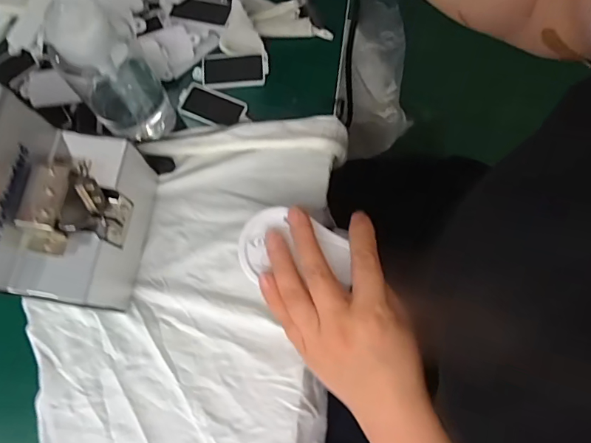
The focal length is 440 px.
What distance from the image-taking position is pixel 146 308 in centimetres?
36.6

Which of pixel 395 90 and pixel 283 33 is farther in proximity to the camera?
pixel 395 90

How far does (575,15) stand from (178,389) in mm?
403

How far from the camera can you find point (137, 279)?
374 mm

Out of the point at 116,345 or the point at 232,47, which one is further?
the point at 232,47

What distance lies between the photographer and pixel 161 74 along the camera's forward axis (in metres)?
0.41

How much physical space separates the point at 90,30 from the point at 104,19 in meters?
0.01

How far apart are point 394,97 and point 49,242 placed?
80.4 centimetres

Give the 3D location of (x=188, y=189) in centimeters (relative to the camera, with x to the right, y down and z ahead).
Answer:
(-9.7, -2.9, 39.2)

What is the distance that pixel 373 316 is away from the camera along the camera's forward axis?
11.44 inches

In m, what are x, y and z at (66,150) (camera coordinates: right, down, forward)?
(-0.171, -0.053, 0.319)

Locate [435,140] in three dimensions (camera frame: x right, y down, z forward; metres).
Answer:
(0.354, -0.205, 1.121)

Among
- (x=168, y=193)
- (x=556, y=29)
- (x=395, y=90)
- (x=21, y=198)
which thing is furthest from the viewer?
(x=395, y=90)

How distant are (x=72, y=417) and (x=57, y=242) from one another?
5.92 inches

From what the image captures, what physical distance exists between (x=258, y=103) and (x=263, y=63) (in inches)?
1.61

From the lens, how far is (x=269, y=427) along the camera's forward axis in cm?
34.2

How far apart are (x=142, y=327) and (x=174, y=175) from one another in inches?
5.34

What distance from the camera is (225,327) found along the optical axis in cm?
36.1

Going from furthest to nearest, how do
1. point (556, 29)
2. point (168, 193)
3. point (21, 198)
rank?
point (168, 193), point (556, 29), point (21, 198)

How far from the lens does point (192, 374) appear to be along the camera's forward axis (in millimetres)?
353

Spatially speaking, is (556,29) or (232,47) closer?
(556,29)

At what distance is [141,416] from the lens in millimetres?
345

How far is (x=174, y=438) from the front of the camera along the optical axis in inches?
13.50
